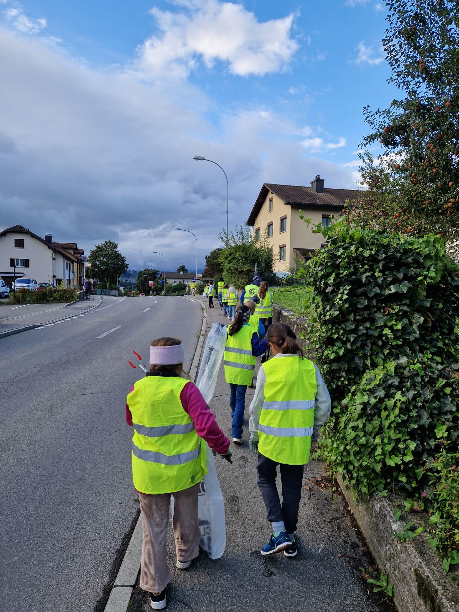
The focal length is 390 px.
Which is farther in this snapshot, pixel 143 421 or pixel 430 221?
pixel 430 221

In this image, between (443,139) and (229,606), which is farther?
(443,139)

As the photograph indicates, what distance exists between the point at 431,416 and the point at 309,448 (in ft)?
3.03

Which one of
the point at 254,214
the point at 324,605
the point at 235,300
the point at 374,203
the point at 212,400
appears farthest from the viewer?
the point at 254,214

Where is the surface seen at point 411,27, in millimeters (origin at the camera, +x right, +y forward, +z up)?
(3505, 7448, 5370)

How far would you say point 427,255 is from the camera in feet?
11.3

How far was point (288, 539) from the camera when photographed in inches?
112

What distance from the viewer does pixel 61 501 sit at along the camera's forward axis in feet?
12.0

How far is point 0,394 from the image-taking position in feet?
23.0

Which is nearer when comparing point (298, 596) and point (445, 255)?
point (298, 596)

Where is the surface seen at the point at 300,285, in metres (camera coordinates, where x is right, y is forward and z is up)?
(0.99, 5.33, 0.28)

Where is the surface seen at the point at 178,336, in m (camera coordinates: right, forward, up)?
(-1.78, 13.39, -1.07)

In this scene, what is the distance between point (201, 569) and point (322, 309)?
8.19 ft

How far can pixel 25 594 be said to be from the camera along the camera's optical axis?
101 inches

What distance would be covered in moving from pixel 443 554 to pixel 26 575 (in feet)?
9.06

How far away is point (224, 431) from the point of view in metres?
5.36

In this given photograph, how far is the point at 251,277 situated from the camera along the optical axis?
23.8 m

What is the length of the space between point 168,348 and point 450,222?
303 inches

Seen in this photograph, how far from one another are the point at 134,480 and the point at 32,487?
2035 millimetres

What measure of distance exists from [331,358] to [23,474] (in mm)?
3499

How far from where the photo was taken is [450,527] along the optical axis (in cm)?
219

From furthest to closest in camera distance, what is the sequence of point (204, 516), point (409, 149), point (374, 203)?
point (374, 203), point (409, 149), point (204, 516)

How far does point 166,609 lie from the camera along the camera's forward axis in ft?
7.98
